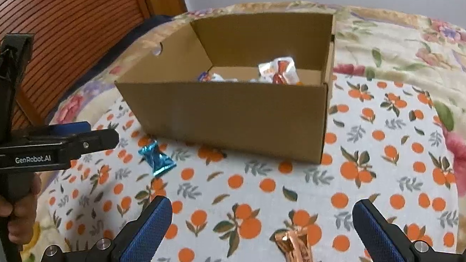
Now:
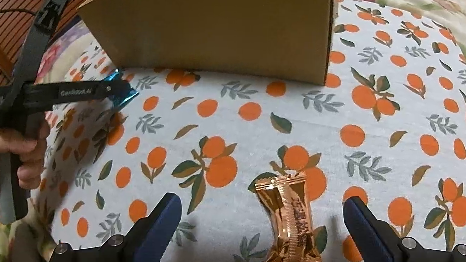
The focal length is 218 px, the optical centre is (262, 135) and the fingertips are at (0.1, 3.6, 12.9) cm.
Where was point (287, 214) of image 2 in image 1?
[296, 254]
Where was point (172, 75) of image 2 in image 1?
[202, 151]
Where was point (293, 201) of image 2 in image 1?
[300, 246]
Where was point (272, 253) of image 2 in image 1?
out of view
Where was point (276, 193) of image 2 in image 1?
[288, 242]
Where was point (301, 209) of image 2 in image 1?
[305, 251]
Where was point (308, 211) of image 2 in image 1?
[310, 252]
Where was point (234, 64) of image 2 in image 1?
[252, 147]
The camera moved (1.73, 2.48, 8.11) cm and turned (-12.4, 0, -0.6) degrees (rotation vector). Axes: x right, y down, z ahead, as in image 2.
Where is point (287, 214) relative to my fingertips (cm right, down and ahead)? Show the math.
In image 1: (296, 254)
Lens distortion: too large to triangulate
Estimated depth ≈ 13.0 cm
Right of the camera ≈ 1.6 cm
Down from the camera ≈ 4.9 cm
From the fingertips = (right, down, depth) - fingertips = (1.6, 4.9, 13.0) - (0.1, 3.6, 12.9) = (1.5, 1.3, 0.1) cm
Is that point where the fingertips would close? maybe
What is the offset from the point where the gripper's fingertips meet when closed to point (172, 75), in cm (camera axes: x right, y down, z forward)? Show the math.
In image 1: (202, 151)
Lens distortion: too large to triangulate
Estimated depth ≈ 23.6 cm
Right of the camera ≈ -10.6 cm
Down from the camera ≈ -7.2 cm
From the fingertips = (right, down, depth) - fingertips = (-10.6, -7.2, 23.6) - (0.1, 3.6, 12.9) = (-10.7, -10.8, 10.7) cm
Is that point where the fingertips would close? no
